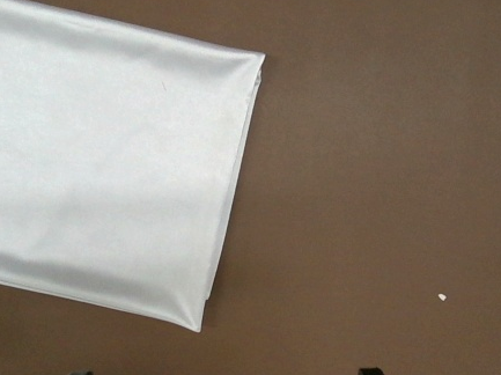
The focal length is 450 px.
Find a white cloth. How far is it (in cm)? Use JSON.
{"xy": [65, 145], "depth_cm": 55.2}
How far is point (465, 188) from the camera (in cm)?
55.8
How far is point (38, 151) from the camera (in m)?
0.553
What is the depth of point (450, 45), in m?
0.537
